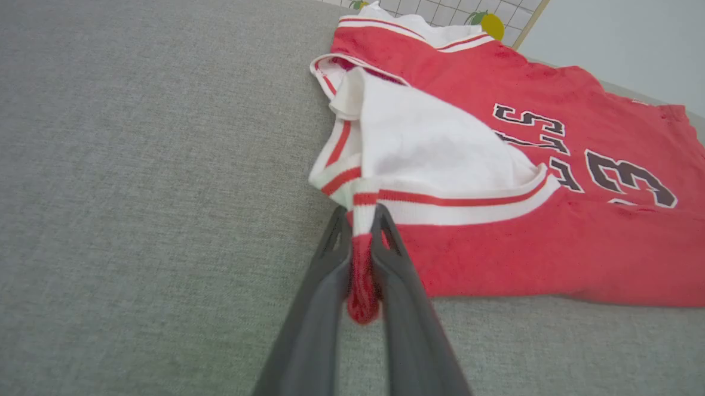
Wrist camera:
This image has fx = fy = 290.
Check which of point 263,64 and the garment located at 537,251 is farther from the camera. point 263,64
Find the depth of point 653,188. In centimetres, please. ~22.4 centimetres
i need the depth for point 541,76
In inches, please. ~11.2 inches
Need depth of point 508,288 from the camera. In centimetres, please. ~14.6 centimetres
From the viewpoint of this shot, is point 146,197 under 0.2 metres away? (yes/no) yes
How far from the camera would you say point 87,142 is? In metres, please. ~0.149 metres
